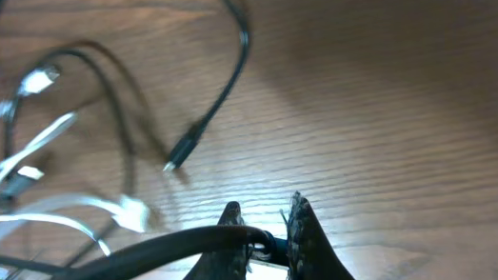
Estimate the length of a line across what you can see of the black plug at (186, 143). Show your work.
True size ≈ 3.9 cm
Edge pixels: (166, 171), (200, 126)
Size in pixels = √((200 − 166)² + (171 − 126)²) = 56 px
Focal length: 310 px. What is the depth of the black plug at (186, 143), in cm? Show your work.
Distance = focal length × true size ÷ size in pixels = 310 × 3.9 ÷ 56 = 21.6 cm
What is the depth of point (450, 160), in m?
0.195
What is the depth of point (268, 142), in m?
0.206
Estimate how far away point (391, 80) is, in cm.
19.7
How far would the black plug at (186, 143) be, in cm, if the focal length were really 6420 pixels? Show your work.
Distance = focal length × true size ÷ size in pixels = 6420 × 3.9 ÷ 56 = 447.1 cm
